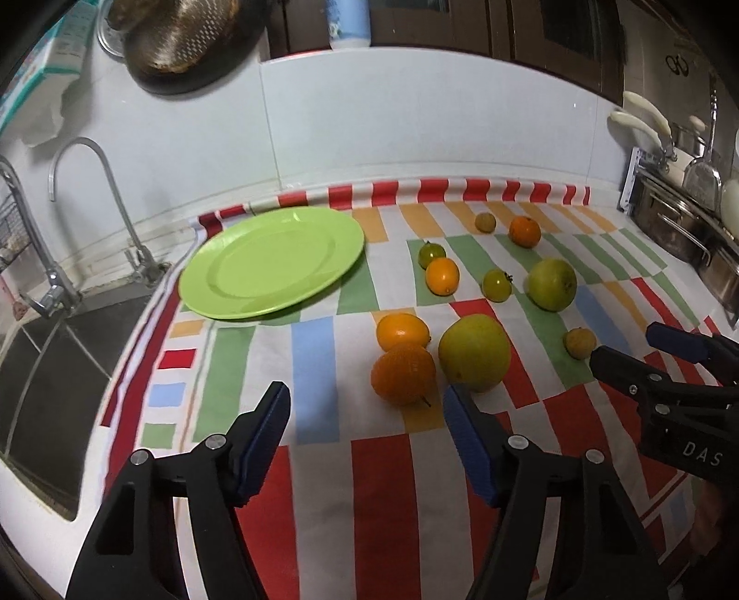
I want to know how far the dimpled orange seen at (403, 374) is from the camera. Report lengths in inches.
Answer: ~6.3in
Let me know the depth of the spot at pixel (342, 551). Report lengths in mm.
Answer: ~113mm
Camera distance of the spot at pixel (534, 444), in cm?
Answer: ~6.9cm
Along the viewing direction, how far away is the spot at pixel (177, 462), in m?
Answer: ~0.063m
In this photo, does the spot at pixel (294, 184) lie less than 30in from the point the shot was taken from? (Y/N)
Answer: Y
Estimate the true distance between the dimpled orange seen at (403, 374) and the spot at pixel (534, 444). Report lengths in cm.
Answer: ~9.7cm
